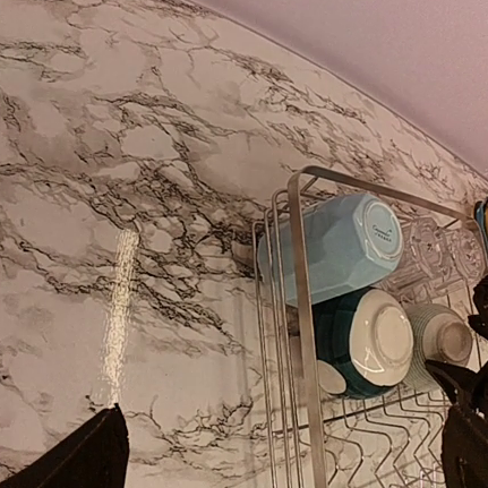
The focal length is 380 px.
The gripper's vertical error to the rack located at (369,448), expressed in its own frame, is 29.2 cm down.
The arm's lateral step to align the jaws with the rack located at (369,448) is 10.0 cm right.
The depth of the rack located at (369,448) is 38.0 cm.
